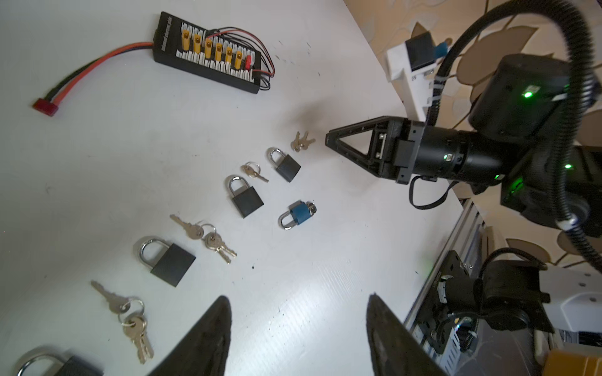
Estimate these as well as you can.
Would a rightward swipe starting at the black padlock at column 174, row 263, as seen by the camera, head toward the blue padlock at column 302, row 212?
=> Yes
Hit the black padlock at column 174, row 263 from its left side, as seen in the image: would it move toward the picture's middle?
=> Yes
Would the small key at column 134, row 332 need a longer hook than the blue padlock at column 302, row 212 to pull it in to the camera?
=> No
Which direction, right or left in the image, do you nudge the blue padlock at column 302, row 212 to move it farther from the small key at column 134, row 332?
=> Right
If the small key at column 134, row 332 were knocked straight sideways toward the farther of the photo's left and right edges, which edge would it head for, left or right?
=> Right
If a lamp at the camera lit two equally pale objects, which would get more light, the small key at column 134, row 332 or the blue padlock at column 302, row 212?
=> The small key
